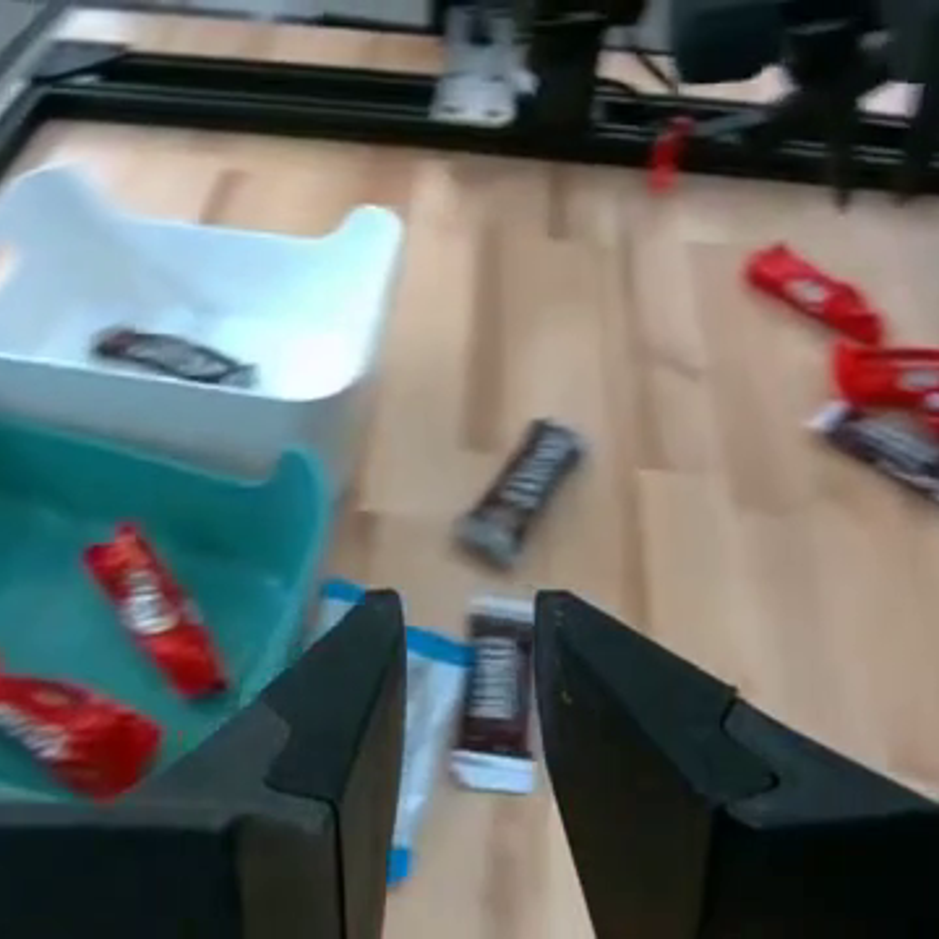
Only counting the approach direction, the blue-and-white bars at (439,702) is forward of the fingertip plane by 17.4cm.
Seen from the wrist camera, the blue-and-white bars at (439,702) sits off the gripper axis vertically, at 13.3cm down.
